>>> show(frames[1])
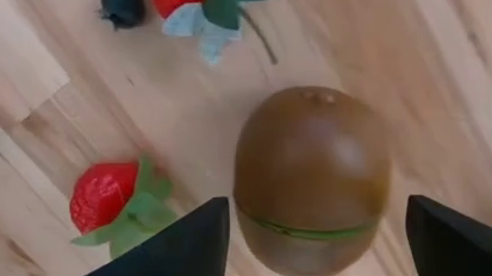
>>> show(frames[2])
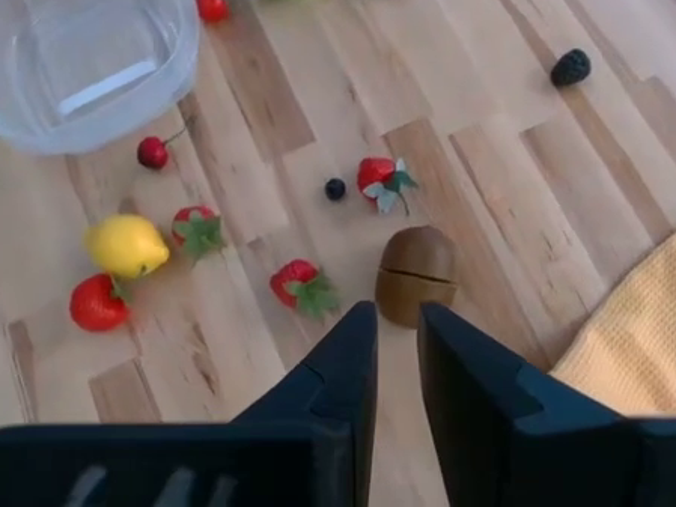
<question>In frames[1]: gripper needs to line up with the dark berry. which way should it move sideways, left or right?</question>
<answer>left</answer>
